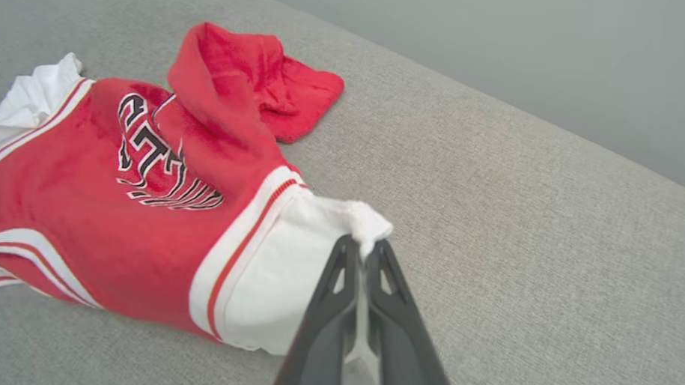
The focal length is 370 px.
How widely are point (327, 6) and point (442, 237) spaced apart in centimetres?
55.3

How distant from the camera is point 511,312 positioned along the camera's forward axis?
9.87 inches

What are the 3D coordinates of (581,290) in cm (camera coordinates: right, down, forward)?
(17.5, 7.2, 26.2)

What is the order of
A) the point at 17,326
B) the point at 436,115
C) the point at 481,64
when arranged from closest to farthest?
the point at 17,326
the point at 436,115
the point at 481,64

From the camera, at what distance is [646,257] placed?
0.28 m

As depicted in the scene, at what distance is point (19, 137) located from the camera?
0.30 meters

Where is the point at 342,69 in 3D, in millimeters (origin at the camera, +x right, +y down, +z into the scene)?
(0, -127, 386)

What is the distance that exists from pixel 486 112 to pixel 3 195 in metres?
0.41

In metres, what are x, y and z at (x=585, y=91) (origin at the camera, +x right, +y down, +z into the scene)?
(0.324, -0.135, 0.490)

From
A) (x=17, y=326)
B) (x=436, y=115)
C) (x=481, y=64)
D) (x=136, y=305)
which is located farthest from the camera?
(x=481, y=64)

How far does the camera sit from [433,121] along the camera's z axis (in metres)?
0.35

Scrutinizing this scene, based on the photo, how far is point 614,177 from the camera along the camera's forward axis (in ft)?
1.09

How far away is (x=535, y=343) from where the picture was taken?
24.1cm

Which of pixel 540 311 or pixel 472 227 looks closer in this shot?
pixel 540 311

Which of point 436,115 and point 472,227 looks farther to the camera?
point 436,115

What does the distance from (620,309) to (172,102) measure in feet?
1.16

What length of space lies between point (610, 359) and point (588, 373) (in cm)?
2.0

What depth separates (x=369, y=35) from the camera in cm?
65.7

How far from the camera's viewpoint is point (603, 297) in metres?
0.26

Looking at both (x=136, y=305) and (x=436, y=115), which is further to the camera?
(x=436, y=115)

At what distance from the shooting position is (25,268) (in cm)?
24.8

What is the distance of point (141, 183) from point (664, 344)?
39.6 cm

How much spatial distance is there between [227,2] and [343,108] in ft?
0.72
